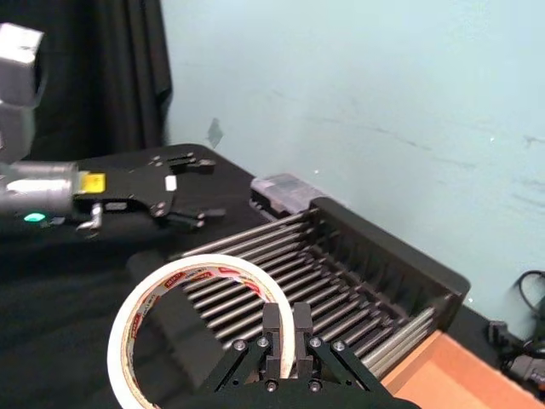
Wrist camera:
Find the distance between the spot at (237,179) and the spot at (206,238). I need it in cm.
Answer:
22.8 centimetres
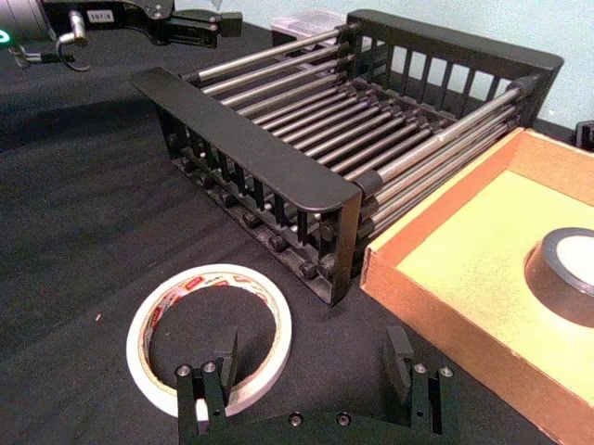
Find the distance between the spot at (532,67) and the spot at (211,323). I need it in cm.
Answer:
30.4 centimetres
